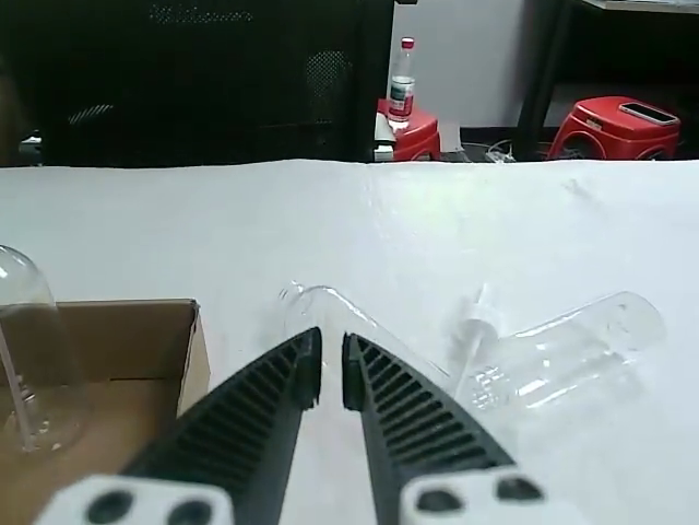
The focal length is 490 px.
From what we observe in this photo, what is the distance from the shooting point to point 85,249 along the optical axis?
1.146 feet

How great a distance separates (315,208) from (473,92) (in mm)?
1732

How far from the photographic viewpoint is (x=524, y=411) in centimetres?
25.5

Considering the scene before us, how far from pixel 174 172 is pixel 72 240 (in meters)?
0.12

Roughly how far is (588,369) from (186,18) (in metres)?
0.56

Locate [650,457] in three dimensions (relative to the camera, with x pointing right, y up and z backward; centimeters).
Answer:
(14.0, -9.4, -23.7)

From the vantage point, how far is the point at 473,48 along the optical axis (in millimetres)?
1846

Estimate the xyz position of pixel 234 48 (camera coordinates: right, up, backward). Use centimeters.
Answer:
(-15.0, 25.6, -59.2)

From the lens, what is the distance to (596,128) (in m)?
1.43

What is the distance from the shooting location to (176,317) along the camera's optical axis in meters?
0.23

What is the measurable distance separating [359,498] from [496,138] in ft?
6.70

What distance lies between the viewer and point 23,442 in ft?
0.70

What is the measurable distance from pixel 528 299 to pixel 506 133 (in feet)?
6.21

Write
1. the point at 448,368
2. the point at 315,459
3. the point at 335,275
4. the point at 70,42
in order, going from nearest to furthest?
1. the point at 315,459
2. the point at 448,368
3. the point at 335,275
4. the point at 70,42

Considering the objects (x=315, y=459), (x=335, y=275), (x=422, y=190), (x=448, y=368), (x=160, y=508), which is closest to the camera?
(x=160, y=508)

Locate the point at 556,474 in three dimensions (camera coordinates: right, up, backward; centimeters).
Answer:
(9.1, -9.7, -22.8)

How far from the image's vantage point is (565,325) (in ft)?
1.01

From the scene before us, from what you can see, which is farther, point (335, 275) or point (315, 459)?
point (335, 275)

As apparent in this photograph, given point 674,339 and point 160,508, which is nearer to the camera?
point 160,508

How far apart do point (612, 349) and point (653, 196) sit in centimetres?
22.5

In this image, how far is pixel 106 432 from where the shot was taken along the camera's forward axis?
23.0 cm

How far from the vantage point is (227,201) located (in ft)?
1.34

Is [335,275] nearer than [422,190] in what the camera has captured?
Yes
